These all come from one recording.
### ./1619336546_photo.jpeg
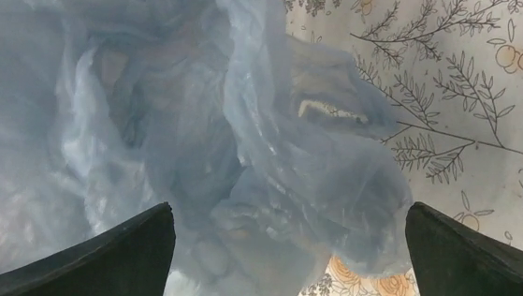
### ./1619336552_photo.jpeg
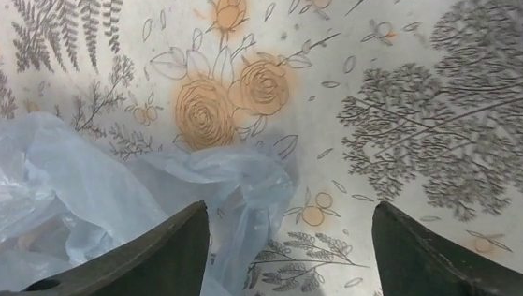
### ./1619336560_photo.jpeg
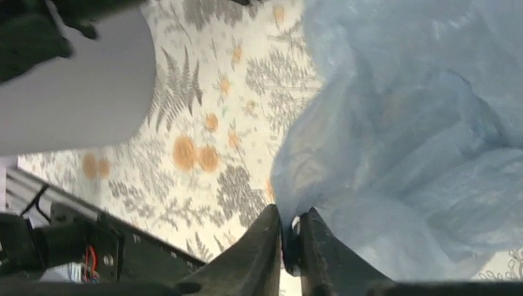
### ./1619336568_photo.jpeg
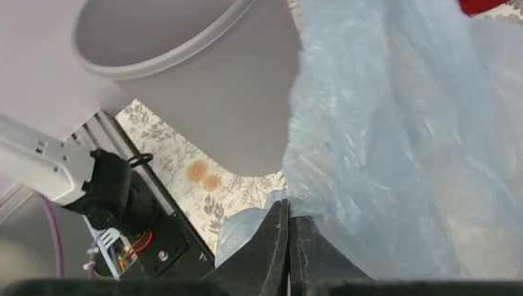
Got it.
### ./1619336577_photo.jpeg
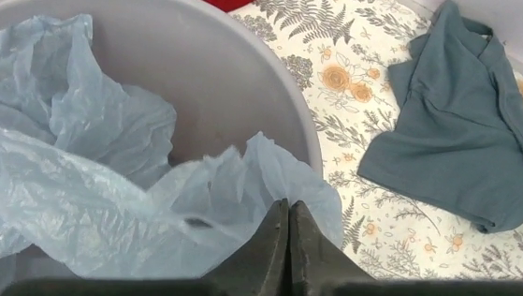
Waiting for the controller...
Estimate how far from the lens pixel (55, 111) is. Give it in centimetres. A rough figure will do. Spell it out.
Twenty-three centimetres

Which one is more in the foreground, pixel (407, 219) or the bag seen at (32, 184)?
The bag seen at (32, 184)

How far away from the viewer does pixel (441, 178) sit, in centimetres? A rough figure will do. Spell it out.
Fifty centimetres

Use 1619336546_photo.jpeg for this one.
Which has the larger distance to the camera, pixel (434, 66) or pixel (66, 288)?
Pixel (434, 66)

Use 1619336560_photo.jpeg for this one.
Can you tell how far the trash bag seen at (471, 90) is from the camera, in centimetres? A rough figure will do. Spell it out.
Twenty-two centimetres

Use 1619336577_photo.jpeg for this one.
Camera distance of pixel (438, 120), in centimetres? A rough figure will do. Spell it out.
Fifty-three centimetres

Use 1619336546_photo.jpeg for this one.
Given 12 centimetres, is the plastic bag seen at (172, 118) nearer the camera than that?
No

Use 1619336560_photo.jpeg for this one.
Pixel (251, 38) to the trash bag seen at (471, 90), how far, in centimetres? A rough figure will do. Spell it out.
Twenty-three centimetres

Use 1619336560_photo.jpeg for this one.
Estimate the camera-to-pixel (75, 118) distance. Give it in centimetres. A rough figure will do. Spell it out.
Forty-six centimetres

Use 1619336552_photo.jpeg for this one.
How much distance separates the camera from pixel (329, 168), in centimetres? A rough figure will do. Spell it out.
Nineteen centimetres

